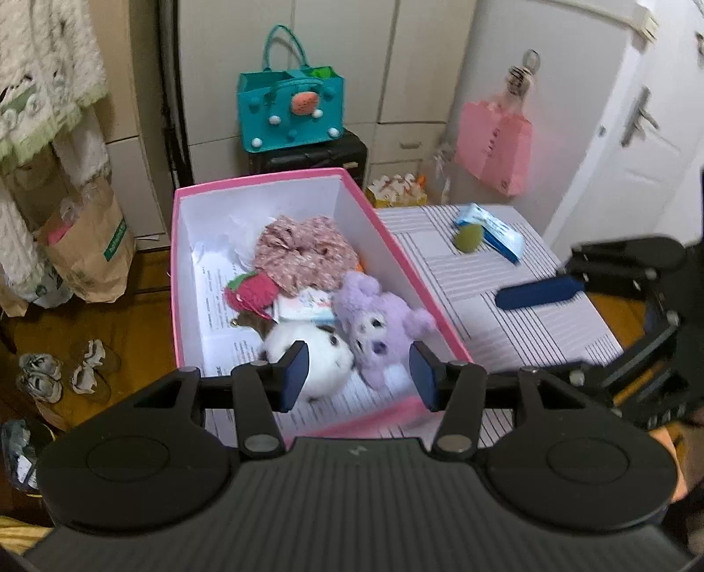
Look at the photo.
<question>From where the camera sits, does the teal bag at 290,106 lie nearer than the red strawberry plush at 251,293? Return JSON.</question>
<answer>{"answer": false}</answer>
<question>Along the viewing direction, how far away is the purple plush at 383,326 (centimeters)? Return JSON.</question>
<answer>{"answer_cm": 29.0}</answer>
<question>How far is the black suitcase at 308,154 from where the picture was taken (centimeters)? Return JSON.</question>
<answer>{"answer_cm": 90.9}</answer>
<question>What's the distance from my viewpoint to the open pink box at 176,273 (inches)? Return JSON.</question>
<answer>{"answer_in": 10.2}</answer>
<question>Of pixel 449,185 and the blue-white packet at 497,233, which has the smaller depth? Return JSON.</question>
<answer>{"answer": "blue-white packet at 497,233"}</answer>
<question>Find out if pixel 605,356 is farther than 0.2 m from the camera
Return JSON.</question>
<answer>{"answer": true}</answer>
